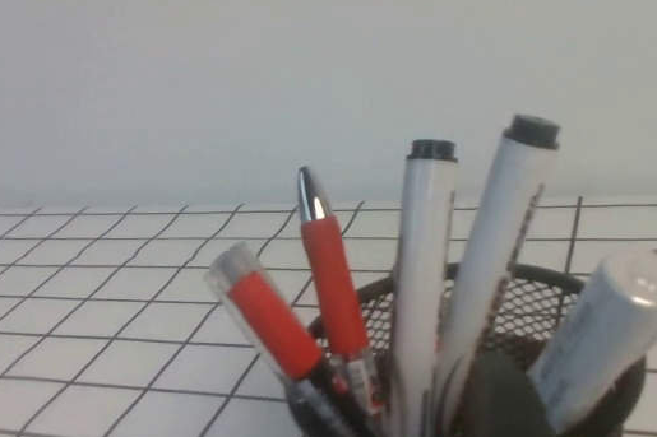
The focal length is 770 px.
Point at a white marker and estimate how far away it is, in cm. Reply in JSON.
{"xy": [607, 326], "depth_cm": 15.0}
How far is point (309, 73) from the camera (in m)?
0.503
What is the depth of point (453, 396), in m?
0.217
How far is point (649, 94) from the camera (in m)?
0.444
